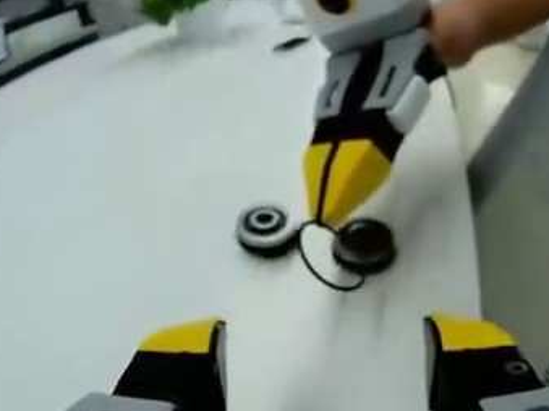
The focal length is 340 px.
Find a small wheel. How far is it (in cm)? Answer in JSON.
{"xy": [268, 237], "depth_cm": 22.3}
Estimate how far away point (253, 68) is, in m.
0.600
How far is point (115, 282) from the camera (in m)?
0.202
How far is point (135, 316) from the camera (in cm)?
18.1
